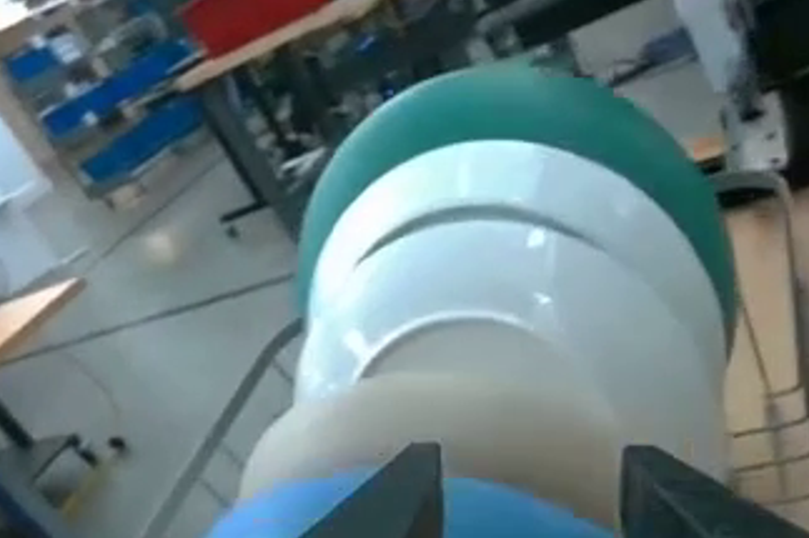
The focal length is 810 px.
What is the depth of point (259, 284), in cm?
374.8
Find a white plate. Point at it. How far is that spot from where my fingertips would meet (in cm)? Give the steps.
Where the fingertips would meet: at (536, 477), depth: about 11.0 cm
White plate: at (489, 299), depth: about 38.6 cm
Forward = object depth - fingertip depth = 38.6 - 11.0 = 27.6 cm
Right of the fingertips: about 0.3 cm
Down from the fingertips: about -3.7 cm
Total distance = sqrt(forward^2 + right^2 + down^2) = sqrt(27.6^2 + 0.3^2 + (-3.7)^2) = 27.8 cm
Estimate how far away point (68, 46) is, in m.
4.984
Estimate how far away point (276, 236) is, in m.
4.219
